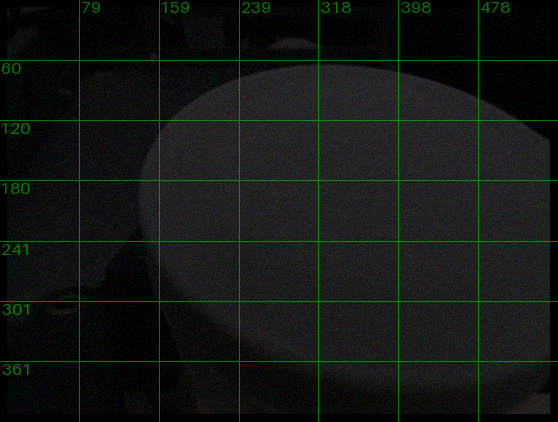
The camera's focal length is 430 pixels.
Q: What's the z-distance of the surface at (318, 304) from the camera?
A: Around 0.062 m.
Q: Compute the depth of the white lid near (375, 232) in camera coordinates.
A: 0.070 m from the camera.
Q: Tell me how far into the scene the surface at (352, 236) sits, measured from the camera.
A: It's 0.070 m away.
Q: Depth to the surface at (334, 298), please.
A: The camera is 0.063 m from the surface at (334, 298).
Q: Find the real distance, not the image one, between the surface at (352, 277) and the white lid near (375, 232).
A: Straight line: 0.010 m.
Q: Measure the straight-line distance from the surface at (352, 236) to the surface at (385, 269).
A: My estimate is 0.008 m.
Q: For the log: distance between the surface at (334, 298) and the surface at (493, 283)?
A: About 0.026 m.
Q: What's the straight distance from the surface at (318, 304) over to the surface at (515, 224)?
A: My estimate is 0.039 m.
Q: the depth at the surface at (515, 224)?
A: I'd estimate 0.073 m.
